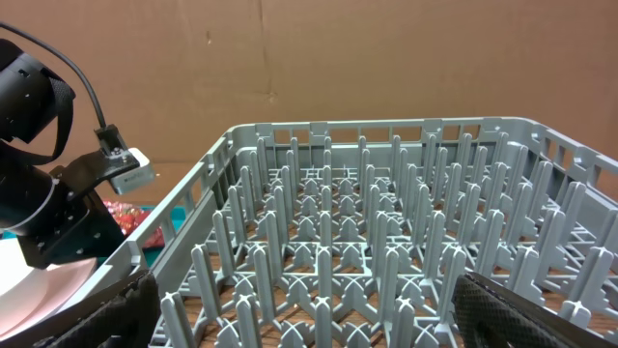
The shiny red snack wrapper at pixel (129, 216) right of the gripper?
nope

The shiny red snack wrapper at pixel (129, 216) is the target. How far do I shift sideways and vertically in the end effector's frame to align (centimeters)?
Move the gripper 24.7 cm left and 16.4 cm down.

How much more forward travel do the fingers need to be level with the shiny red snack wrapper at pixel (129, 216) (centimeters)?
29.6 cm more.

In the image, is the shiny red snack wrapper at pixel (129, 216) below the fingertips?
Nope.

